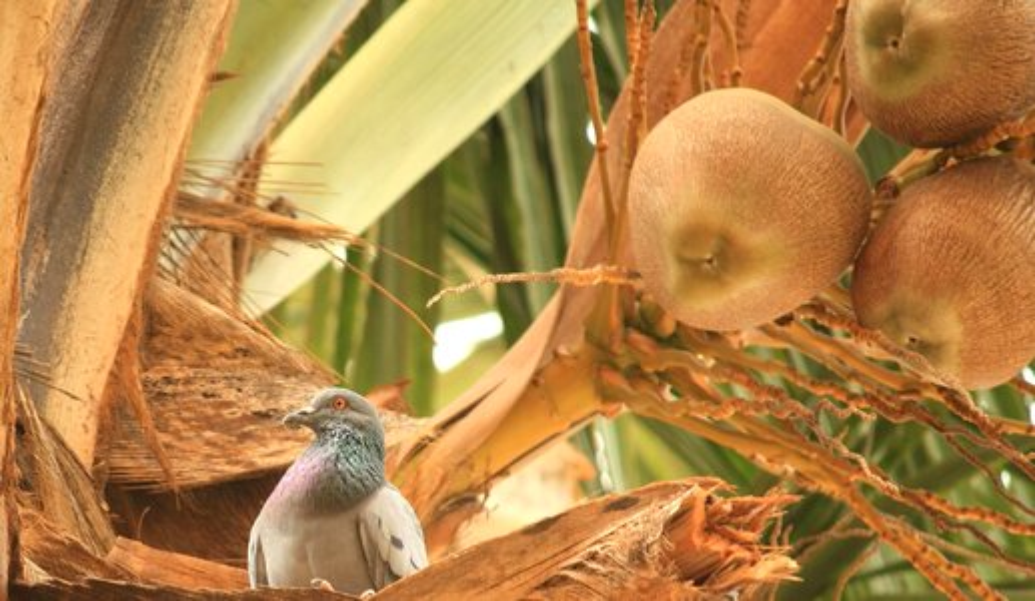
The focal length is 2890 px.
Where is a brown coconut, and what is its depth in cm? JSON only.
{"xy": [743, 209], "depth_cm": 200.9}
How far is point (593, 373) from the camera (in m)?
2.376
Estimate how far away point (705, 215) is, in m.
2.012
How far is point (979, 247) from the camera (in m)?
1.999
